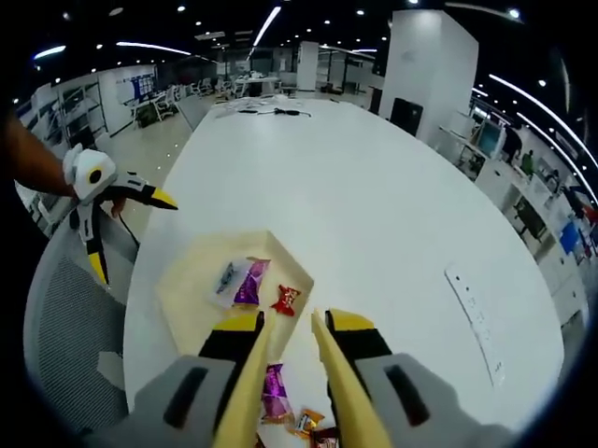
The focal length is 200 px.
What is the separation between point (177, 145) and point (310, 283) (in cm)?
354.7

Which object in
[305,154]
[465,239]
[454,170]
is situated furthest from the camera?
[454,170]

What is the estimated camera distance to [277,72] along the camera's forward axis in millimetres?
4581

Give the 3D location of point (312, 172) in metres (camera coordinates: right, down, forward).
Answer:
(0.043, -0.144, 0.509)

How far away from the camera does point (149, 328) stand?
0.203m

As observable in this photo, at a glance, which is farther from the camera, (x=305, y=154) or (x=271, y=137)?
(x=271, y=137)

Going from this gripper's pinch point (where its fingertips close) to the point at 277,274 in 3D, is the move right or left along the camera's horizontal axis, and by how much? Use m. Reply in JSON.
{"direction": "left", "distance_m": 0.038}

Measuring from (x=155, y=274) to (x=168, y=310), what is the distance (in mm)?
96

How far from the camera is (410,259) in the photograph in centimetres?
32.1

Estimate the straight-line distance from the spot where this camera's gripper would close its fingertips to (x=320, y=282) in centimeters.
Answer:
16.4

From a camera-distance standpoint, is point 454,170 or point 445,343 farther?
point 454,170

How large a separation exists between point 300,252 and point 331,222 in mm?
96

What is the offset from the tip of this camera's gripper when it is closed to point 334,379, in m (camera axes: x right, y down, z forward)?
(0.002, -0.001, -0.075)

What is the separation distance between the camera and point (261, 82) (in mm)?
4208

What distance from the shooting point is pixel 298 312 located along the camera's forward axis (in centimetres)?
23.2

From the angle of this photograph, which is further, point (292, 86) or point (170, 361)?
point (292, 86)

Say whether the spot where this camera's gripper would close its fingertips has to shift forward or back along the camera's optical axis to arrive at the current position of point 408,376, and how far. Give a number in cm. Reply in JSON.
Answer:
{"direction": "back", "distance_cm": 8.3}

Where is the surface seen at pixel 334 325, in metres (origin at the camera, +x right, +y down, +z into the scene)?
(0.019, 0.048, 0.085)

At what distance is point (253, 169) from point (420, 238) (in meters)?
0.444

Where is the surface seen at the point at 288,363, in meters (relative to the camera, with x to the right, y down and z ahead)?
(-0.010, 0.170, 0.201)

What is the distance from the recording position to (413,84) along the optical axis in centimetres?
182.8

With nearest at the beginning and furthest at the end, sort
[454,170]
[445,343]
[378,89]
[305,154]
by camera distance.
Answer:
[445,343], [305,154], [454,170], [378,89]

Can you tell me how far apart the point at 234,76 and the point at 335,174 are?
625.3 centimetres

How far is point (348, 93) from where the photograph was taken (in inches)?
192.06

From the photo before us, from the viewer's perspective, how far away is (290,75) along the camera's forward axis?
4579 millimetres

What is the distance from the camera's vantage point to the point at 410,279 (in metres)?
0.292

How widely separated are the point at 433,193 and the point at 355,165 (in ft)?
0.860
